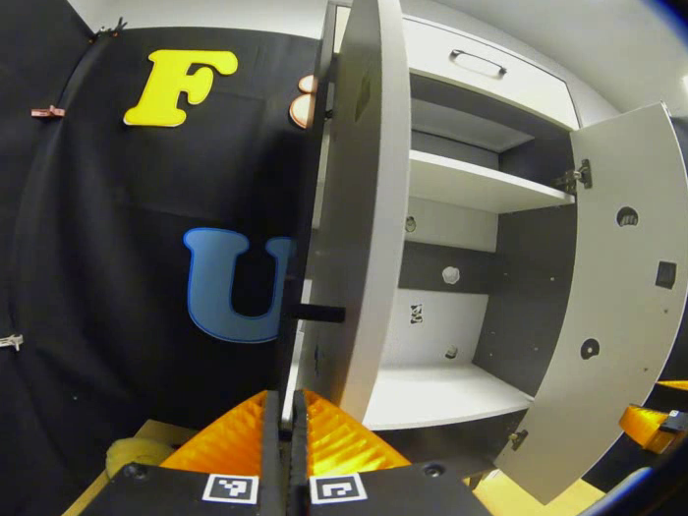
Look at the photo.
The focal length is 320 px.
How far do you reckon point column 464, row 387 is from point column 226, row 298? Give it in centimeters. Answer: 49.3 centimeters.
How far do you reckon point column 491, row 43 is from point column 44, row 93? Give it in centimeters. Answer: 102.2 centimeters.
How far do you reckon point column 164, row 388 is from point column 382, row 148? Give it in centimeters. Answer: 69.5 centimeters.
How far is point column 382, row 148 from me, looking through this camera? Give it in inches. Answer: 5.8 inches.
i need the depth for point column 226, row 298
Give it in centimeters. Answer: 59.3 centimeters.
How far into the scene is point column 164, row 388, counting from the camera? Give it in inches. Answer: 21.9 inches.
